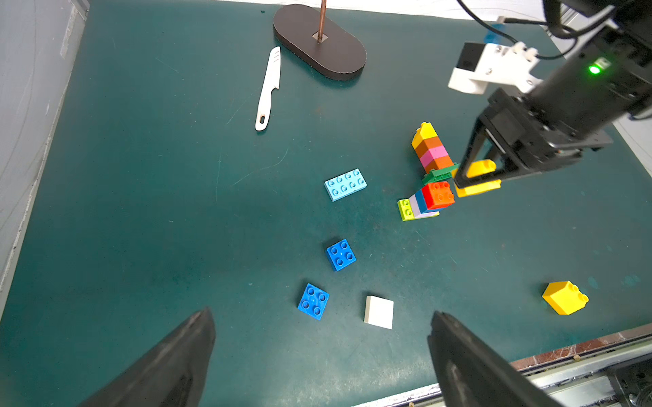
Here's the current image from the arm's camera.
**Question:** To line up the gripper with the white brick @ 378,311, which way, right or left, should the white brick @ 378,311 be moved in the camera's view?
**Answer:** left

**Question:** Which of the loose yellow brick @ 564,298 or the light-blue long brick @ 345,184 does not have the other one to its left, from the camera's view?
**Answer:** the light-blue long brick

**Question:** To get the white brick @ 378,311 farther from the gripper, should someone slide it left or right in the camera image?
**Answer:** right

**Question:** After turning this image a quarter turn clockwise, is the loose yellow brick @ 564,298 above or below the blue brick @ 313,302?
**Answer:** below

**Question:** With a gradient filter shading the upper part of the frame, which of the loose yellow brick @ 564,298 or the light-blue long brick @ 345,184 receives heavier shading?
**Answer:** the light-blue long brick

